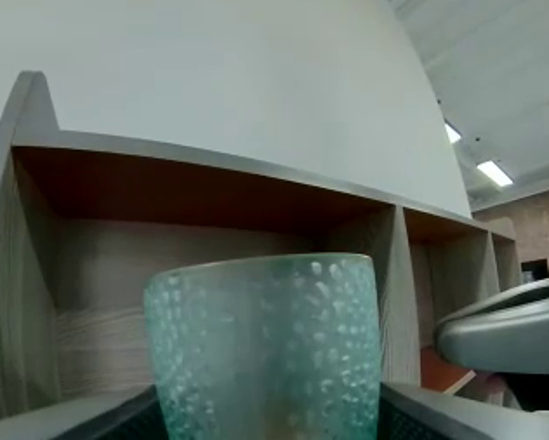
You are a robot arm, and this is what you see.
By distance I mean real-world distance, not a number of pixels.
A straight line from the spot at pixel column 487, row 329 to the spot at pixel column 490, row 162 would be 364.8 cm long.
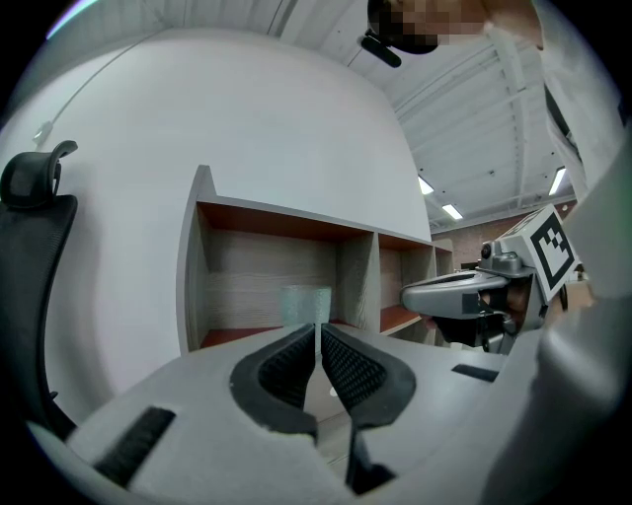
A straight line from the spot at pixel column 238, row 154 to the spot at pixel column 432, row 342 would be 80.7 cm long.
